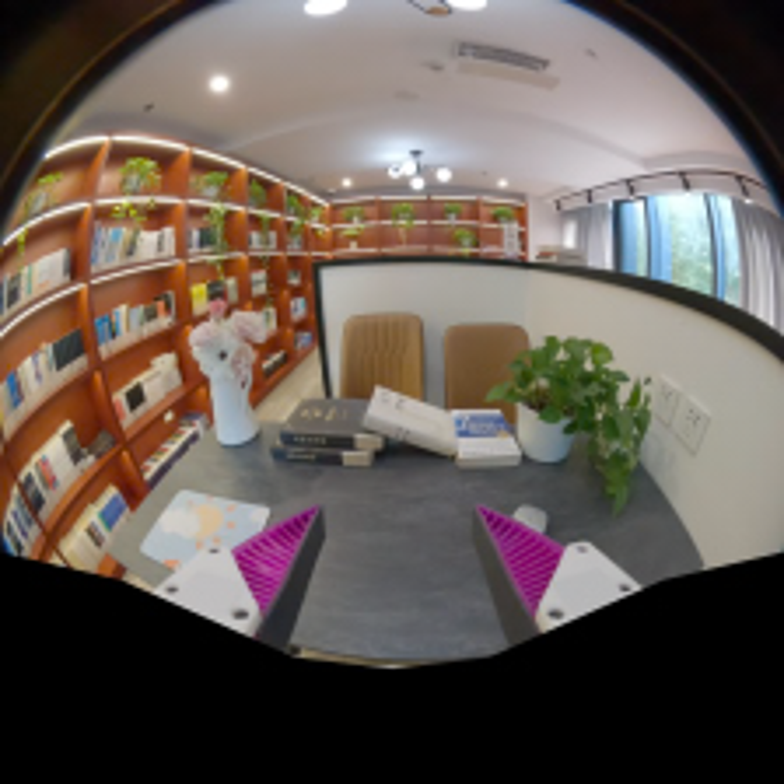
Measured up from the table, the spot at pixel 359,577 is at zero centimetres.
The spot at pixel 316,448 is three centimetres above the table.
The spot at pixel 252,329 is thirty centimetres above the table.
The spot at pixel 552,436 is eight centimetres above the table.
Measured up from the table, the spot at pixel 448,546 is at zero centimetres.
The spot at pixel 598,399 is nineteen centimetres above the table.
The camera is forty-one centimetres above the table.
